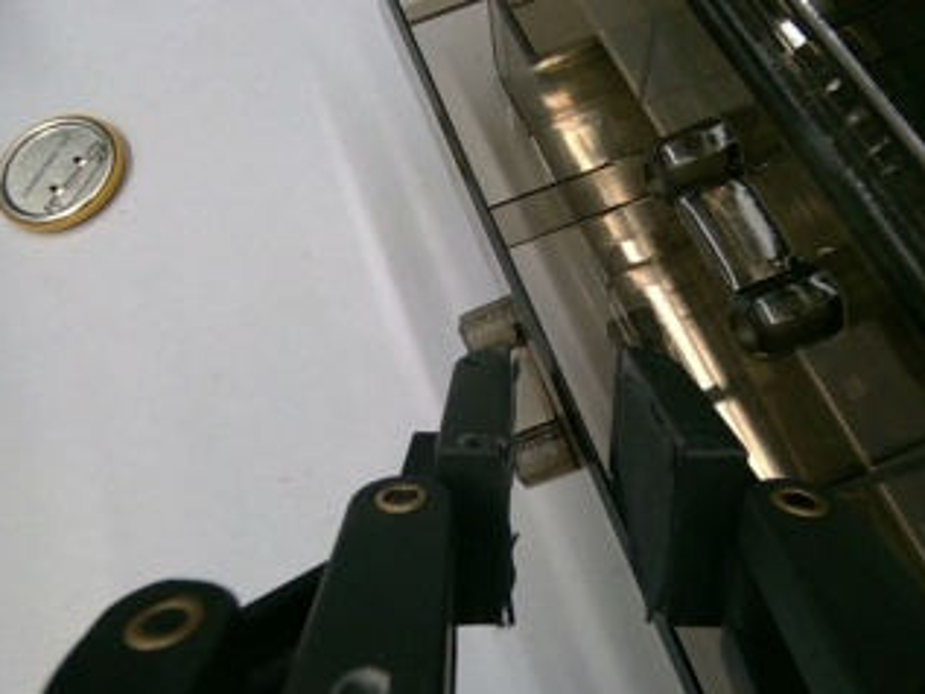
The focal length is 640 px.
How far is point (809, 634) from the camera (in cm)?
5.3
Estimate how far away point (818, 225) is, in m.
0.076
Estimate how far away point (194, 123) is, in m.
0.215
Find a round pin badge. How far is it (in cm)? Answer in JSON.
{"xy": [68, 158], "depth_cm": 21.2}
